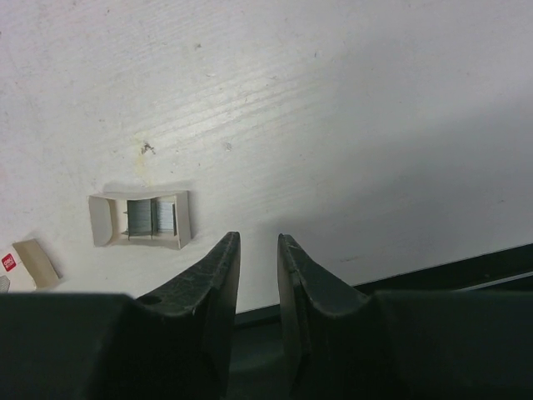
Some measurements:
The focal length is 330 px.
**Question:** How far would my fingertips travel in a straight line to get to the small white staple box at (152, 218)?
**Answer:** The small white staple box at (152, 218) is 0.071 m away.

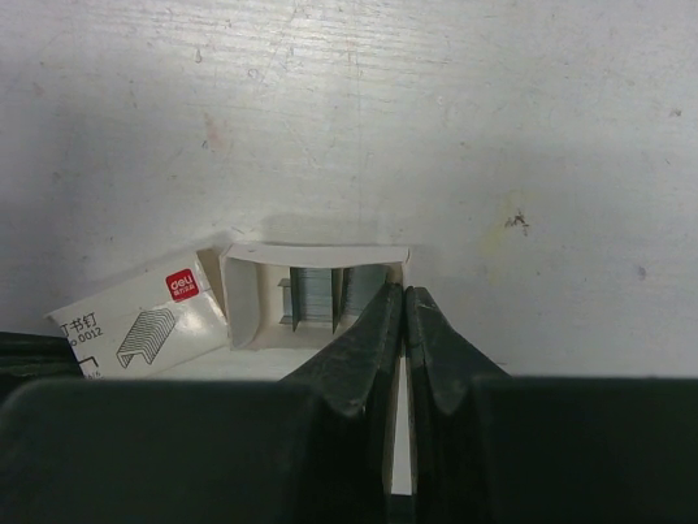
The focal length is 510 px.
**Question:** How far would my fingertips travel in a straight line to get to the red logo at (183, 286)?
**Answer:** The red logo at (183, 286) is 0.068 m away.

